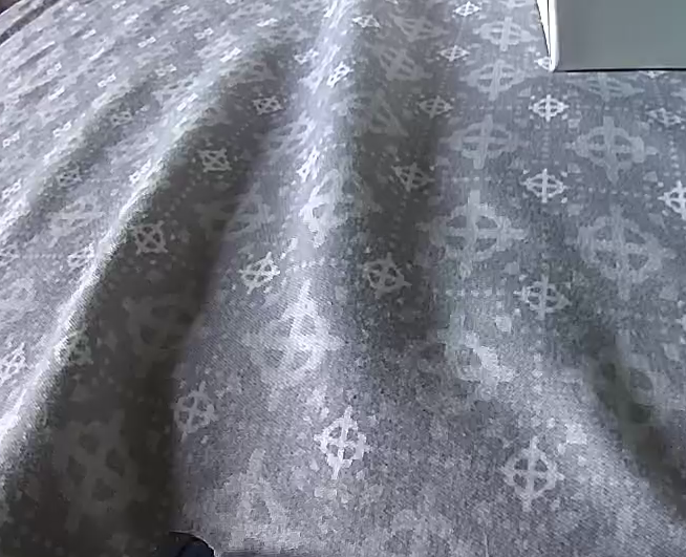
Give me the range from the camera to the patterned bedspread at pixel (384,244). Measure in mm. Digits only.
146

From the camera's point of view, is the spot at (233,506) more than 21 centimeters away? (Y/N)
N

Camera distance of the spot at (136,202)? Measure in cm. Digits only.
17.4

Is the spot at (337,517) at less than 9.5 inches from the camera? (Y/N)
Y

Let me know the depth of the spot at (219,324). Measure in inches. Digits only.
5.7

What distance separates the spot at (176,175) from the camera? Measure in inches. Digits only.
7.1

